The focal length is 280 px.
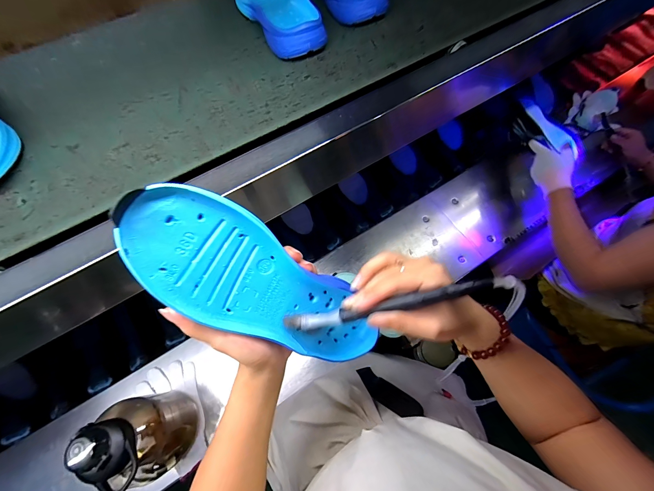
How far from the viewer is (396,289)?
23.2cm

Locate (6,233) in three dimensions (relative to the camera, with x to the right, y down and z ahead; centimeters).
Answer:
(-34.6, -1.3, 30.0)

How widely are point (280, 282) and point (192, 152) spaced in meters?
0.205

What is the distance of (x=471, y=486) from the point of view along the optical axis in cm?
19.3

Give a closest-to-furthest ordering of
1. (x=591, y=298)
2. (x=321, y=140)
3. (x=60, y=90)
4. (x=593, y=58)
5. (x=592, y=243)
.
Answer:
(x=321, y=140), (x=60, y=90), (x=592, y=243), (x=591, y=298), (x=593, y=58)

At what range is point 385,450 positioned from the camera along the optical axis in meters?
0.242

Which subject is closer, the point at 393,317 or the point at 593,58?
the point at 393,317

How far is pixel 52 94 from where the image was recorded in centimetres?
37.7

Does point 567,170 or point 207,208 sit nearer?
point 207,208

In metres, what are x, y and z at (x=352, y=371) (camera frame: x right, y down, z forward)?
(0.047, 0.227, 0.501)

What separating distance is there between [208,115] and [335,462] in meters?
0.427

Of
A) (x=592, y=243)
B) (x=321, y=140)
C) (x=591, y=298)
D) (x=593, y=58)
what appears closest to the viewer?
(x=321, y=140)

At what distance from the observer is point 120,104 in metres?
0.370

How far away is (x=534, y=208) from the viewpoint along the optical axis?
2.511 ft

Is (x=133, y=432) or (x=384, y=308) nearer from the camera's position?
(x=384, y=308)

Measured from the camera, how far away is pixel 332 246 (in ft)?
2.526

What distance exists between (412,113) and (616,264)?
1.893ft

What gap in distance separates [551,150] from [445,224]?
11.17 inches

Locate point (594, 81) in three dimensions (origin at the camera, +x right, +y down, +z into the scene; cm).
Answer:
(108.1, -66.0, 112.0)

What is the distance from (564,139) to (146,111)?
86.0cm

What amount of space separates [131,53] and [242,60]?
169 mm

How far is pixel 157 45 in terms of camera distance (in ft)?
1.382

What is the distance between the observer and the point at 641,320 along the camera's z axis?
24.70 inches
